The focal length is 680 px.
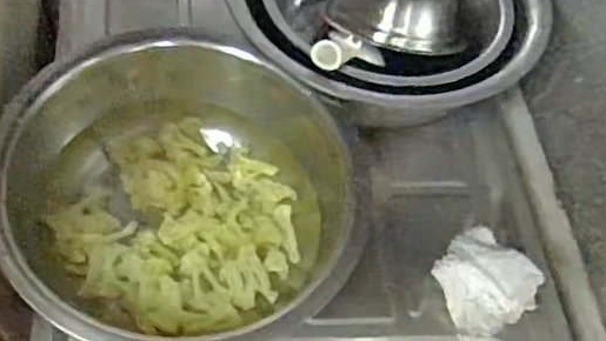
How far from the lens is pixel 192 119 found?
73.0 centimetres

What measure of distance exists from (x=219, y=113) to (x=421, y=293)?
0.922ft

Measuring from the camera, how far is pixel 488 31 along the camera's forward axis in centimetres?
80.5

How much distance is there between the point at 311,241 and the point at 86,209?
0.726ft

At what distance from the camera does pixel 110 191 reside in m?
0.661

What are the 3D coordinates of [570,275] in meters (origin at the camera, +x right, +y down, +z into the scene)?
(0.268, 0.112, 0.746)

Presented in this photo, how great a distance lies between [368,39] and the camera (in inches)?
31.28

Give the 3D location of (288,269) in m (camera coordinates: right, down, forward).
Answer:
(-0.016, 0.096, 0.647)

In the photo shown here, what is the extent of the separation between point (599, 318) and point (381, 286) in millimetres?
208

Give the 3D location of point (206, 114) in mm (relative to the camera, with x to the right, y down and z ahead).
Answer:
(-108, -59, 736)

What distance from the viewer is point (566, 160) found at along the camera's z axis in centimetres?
75.6

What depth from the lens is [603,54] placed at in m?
0.706

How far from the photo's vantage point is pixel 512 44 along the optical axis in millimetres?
756

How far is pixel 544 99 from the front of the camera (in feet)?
2.643

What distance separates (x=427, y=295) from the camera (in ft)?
2.266
